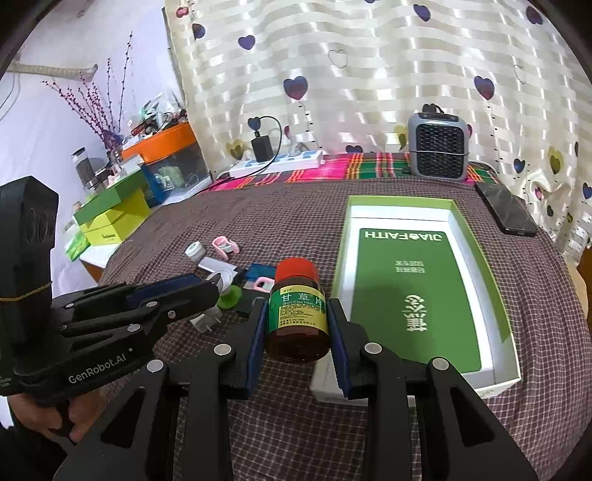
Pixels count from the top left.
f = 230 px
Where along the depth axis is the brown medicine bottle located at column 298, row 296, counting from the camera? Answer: The camera is 107 mm from the brown medicine bottle located at column 298, row 296.
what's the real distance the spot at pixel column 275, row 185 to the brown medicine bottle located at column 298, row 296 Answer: 399 mm or so.
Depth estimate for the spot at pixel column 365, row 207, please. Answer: The depth is 289 mm.
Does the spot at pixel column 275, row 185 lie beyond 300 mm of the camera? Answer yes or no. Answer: yes
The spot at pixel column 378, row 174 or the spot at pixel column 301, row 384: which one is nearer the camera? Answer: It's the spot at pixel column 301, row 384.
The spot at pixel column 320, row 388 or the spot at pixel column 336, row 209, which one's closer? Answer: the spot at pixel column 320, row 388
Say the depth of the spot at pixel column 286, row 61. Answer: Around 429 mm.
